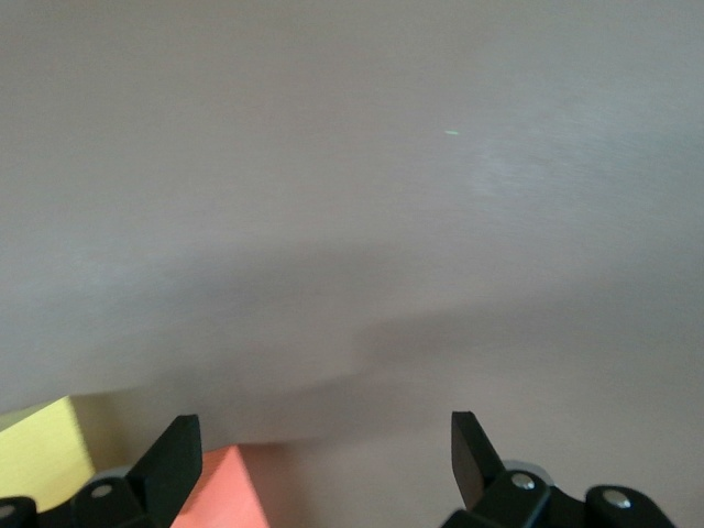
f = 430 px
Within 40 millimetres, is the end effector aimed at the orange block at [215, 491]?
Nope
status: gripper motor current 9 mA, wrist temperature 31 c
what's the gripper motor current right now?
the gripper motor current is 9 mA.
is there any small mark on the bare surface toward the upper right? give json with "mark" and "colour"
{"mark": "a tiny thin dash", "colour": "pale green"}
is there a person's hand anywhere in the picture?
no, there isn't
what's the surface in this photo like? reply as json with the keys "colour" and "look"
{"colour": "grey", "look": "plain and mostly bare"}
